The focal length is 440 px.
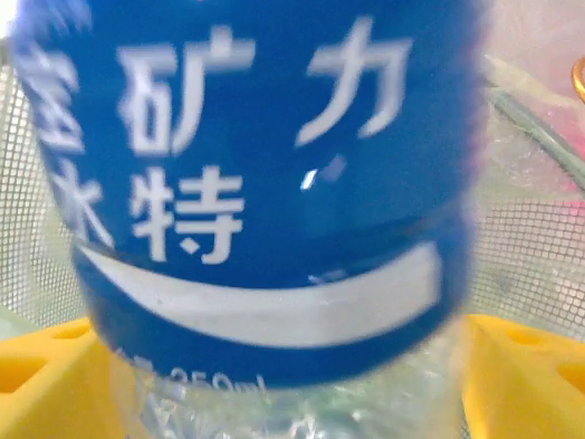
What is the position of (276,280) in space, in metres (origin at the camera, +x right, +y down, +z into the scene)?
(-0.002, 0.008, 0.061)

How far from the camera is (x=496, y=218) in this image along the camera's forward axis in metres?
0.21

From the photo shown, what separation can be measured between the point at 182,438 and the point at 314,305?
3.4cm

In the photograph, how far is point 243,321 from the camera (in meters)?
0.06

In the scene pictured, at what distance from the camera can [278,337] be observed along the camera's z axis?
0.202 ft

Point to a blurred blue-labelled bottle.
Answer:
[262,158]

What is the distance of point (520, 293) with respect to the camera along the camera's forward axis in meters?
0.20

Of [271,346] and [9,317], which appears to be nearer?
[271,346]

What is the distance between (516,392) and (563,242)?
0.13m

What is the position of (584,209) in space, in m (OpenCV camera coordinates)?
(0.116, -0.004, 0.172)

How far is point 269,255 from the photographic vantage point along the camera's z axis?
0.201ft

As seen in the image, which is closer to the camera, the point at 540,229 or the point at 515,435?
the point at 515,435

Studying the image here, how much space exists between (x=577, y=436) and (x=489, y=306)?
0.17 m

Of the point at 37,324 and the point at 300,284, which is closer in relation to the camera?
the point at 300,284

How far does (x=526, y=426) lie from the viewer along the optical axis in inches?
2.85

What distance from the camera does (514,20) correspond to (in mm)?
287

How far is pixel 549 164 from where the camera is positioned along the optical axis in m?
0.18

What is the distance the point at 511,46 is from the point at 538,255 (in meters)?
0.18
